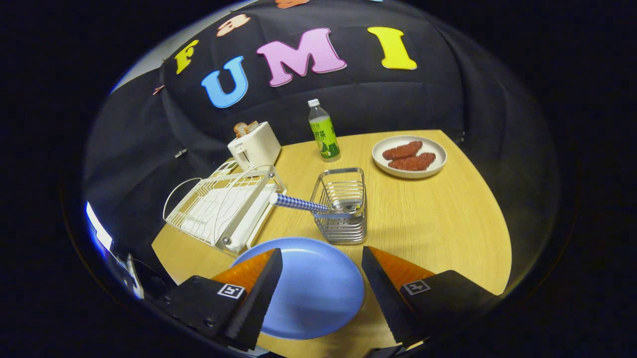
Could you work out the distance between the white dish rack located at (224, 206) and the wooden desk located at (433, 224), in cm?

Straight line: 54.4 centimetres.

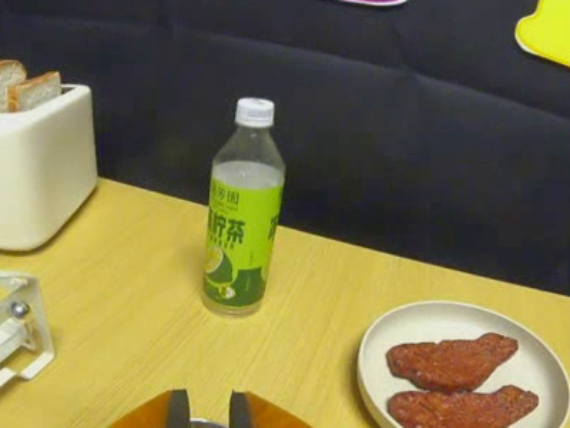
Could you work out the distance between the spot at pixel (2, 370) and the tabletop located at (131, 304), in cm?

Straight line: 14.1 centimetres.

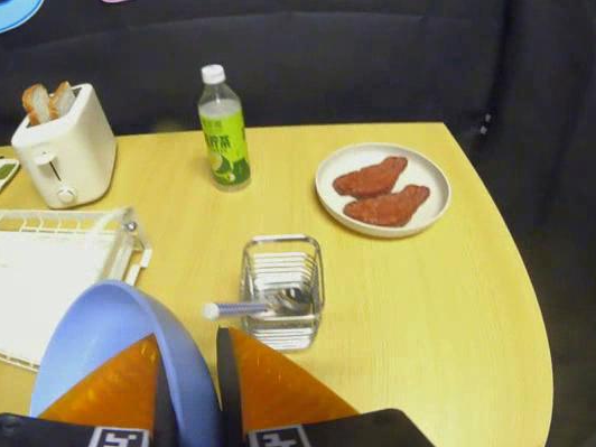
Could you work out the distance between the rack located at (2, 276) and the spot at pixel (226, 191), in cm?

Straight line: 37.6 centimetres.

